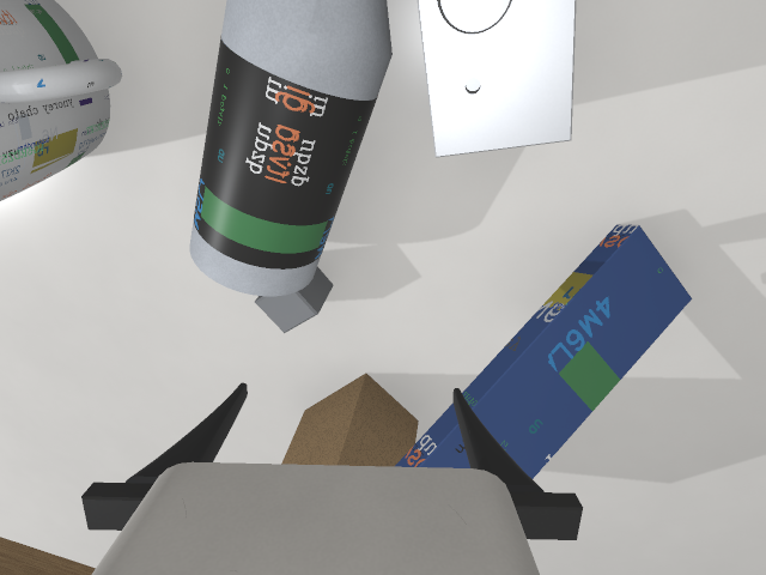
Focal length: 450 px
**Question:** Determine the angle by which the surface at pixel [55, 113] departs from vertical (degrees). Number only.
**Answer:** 4

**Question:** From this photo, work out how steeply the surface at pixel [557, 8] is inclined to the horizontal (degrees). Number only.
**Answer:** 0

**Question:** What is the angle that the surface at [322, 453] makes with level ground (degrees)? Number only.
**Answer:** 90

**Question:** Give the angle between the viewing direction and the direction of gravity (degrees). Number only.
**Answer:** 33

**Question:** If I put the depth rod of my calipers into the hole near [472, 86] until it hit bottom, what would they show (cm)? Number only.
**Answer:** 0.6

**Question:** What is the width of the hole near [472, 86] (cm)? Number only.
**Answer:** 0.5

